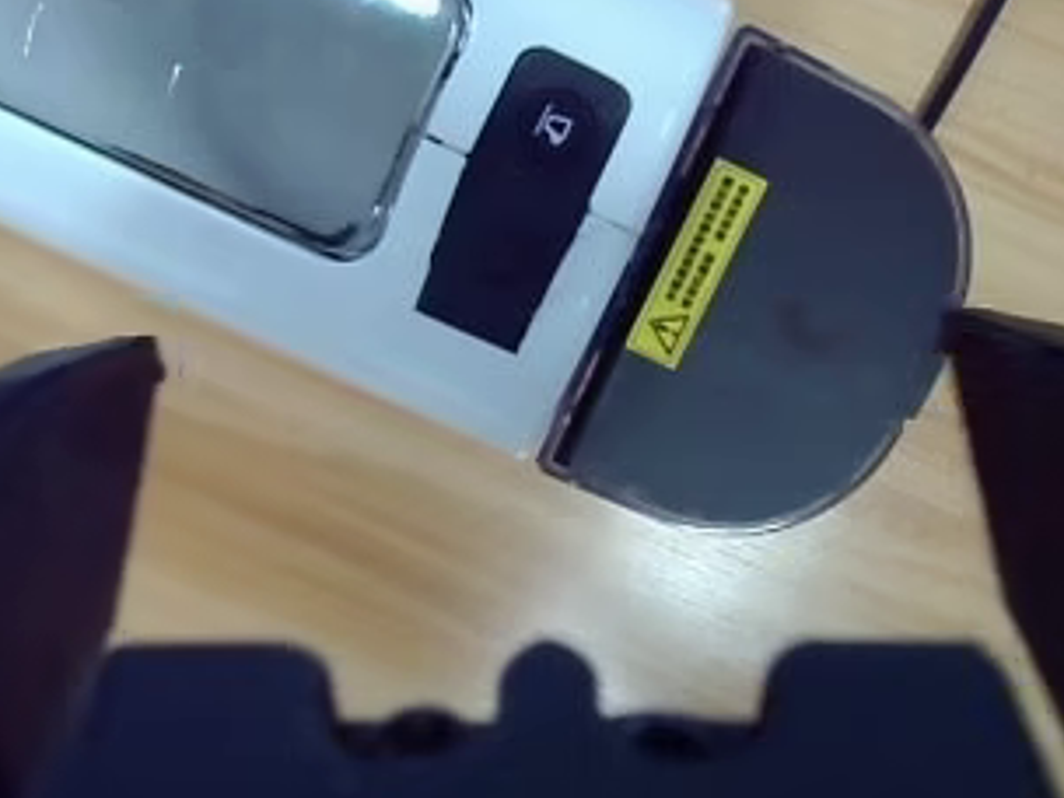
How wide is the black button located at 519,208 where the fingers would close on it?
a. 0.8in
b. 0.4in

a.

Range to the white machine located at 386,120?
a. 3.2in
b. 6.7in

b.

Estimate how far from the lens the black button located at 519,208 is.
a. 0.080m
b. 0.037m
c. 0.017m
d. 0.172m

d.

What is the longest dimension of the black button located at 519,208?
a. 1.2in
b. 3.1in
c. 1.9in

c.

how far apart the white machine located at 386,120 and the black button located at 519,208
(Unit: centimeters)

2.6cm

